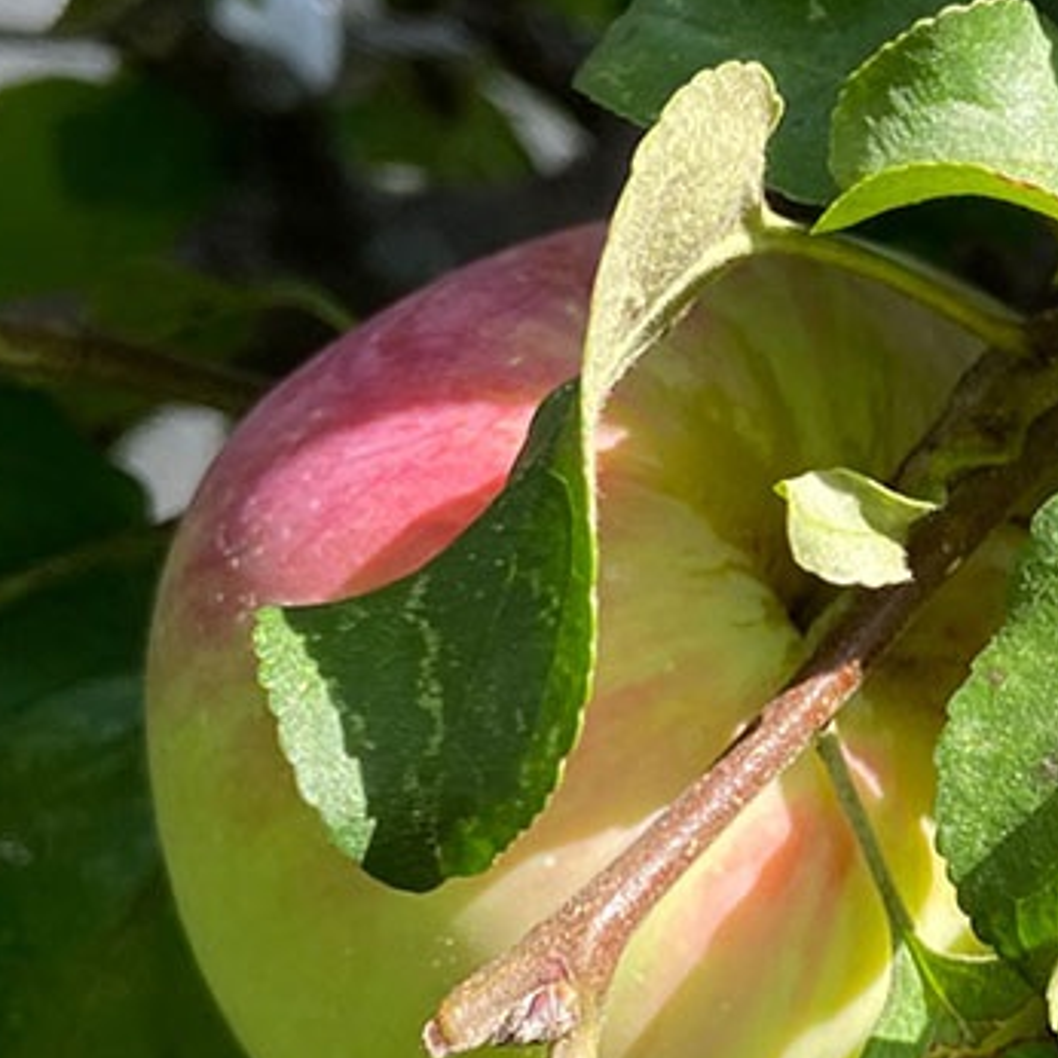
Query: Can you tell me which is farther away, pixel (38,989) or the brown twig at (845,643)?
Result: Pixel (38,989).
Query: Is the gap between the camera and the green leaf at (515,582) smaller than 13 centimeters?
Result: No.
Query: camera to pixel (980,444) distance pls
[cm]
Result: 29.1 centimeters.
